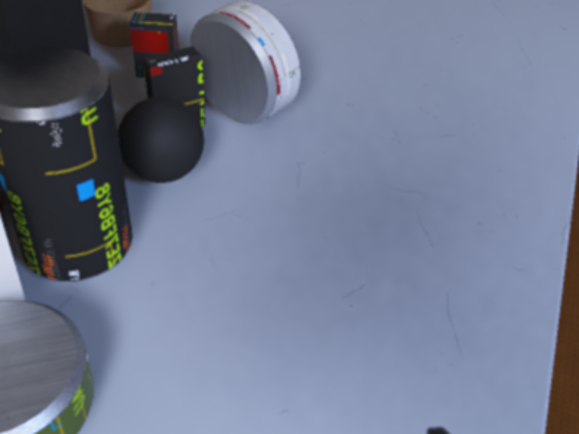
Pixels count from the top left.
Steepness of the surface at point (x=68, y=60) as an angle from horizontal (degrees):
0°
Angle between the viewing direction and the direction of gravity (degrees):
47°
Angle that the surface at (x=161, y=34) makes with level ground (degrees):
90°
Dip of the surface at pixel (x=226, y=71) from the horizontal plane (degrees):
90°
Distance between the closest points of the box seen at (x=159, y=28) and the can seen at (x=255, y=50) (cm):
3 centimeters
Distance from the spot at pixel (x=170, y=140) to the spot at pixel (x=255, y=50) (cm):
9 centimeters
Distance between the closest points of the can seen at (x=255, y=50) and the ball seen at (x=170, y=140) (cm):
5 centimeters
